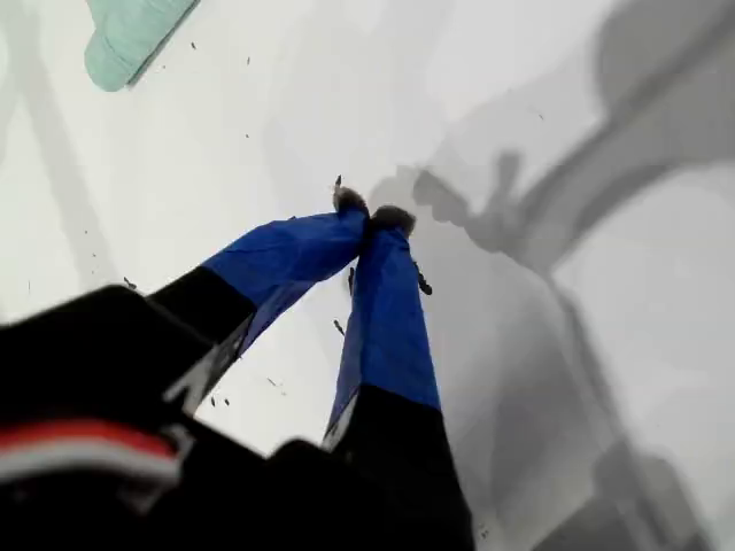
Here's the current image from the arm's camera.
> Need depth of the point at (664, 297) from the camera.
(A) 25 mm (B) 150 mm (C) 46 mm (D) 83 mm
B
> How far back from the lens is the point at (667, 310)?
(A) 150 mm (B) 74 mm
A
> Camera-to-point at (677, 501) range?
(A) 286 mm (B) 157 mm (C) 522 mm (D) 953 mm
B
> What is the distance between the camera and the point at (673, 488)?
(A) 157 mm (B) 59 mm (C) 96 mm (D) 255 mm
A
